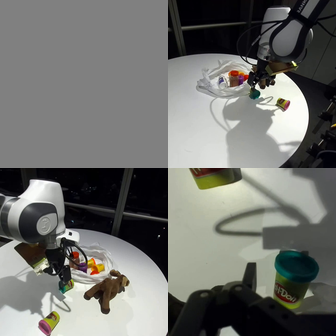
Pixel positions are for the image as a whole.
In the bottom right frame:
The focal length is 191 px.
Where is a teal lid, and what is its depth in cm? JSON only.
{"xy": [295, 266], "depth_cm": 22.1}
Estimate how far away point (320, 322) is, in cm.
8.9
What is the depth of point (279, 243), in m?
0.239
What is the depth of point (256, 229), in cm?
23.3
